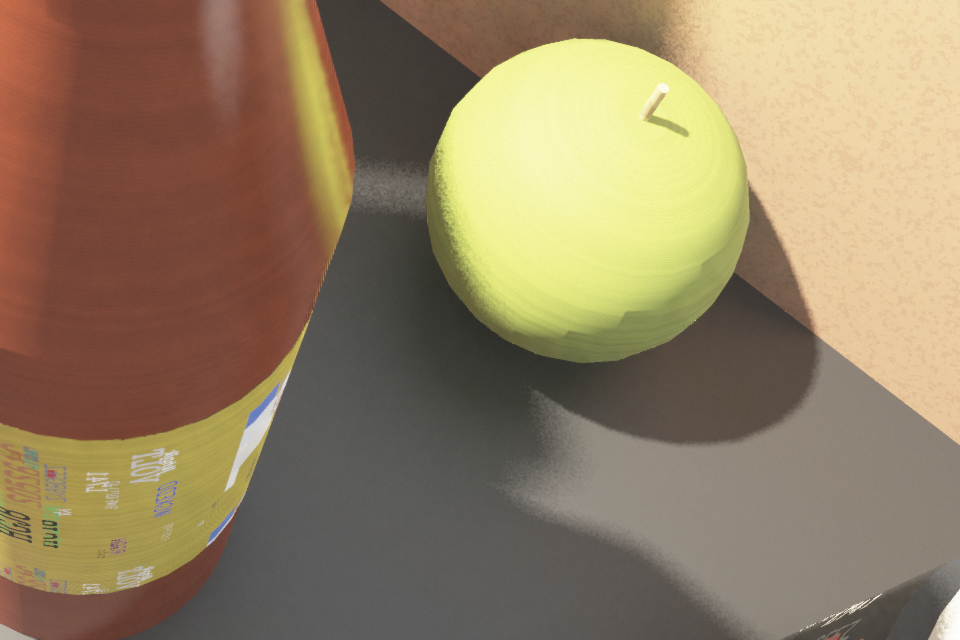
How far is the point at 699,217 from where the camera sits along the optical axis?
26.7 cm

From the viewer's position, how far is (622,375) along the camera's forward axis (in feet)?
1.05

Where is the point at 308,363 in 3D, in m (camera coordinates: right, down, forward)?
(-0.040, 0.010, 0.296)

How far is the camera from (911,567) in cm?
31.8

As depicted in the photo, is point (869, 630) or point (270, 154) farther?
point (869, 630)

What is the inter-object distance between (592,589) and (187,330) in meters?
0.17

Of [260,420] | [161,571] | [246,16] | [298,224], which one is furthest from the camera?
[161,571]

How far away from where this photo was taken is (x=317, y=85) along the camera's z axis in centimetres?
13.5

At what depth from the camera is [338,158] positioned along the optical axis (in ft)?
0.48

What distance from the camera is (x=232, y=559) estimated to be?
27.0cm

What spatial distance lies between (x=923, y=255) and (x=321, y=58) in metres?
0.21

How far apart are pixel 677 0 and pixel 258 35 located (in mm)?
192

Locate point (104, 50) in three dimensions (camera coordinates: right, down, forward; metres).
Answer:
(-0.033, -0.024, 0.110)

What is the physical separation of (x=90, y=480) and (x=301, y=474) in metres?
0.12

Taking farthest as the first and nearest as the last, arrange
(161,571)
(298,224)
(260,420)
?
(161,571) > (260,420) > (298,224)

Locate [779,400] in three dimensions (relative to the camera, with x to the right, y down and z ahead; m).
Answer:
(0.079, 0.021, 0.329)

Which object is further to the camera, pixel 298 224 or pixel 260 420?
pixel 260 420

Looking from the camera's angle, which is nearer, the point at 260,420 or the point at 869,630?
the point at 260,420

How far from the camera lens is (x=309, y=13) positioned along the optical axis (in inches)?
5.09

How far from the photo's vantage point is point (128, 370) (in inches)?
5.47

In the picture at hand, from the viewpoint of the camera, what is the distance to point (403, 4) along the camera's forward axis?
34.7 cm

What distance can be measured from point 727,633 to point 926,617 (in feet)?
0.27

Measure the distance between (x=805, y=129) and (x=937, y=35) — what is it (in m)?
0.04
